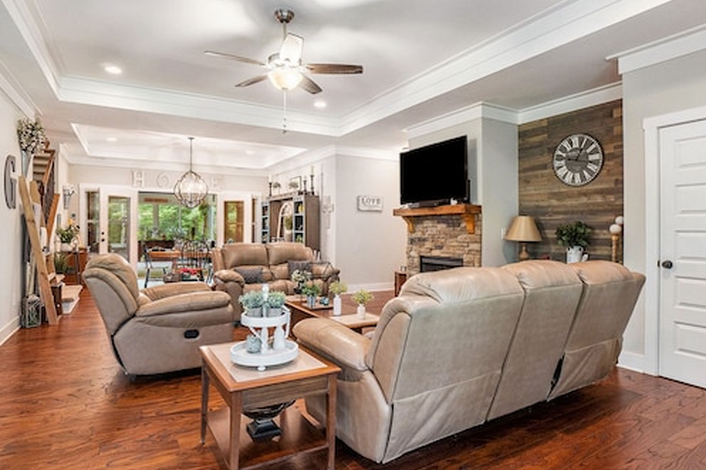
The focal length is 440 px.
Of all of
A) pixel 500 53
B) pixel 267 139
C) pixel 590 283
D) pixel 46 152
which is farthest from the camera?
pixel 267 139

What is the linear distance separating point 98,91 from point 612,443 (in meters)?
5.96

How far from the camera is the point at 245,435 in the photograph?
7.36 feet

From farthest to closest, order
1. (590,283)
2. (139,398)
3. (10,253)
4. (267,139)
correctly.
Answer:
(267,139) → (10,253) → (139,398) → (590,283)

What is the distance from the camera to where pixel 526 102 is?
5032mm

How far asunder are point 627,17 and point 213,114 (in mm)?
4741

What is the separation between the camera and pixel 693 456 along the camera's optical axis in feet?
7.49

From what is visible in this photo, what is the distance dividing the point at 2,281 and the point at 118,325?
2.09m

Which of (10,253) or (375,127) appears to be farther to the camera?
(375,127)

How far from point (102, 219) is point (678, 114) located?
10.4m

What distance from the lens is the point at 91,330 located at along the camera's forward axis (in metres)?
4.97

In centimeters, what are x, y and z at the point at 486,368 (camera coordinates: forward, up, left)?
(223, -68, -68)

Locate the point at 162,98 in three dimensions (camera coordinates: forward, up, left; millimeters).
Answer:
(5508, 1717, 2385)

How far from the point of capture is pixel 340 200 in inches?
308

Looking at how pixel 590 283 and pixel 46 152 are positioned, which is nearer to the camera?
pixel 590 283

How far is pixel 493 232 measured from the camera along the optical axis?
5298mm

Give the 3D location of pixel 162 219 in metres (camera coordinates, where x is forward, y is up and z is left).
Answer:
(12.58, 0.46, 5.41)

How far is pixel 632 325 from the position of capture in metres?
3.71

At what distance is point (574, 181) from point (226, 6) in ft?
12.8

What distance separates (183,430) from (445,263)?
3.99m

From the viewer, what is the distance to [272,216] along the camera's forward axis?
398 inches

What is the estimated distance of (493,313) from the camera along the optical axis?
2055mm

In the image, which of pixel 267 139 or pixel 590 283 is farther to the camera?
pixel 267 139
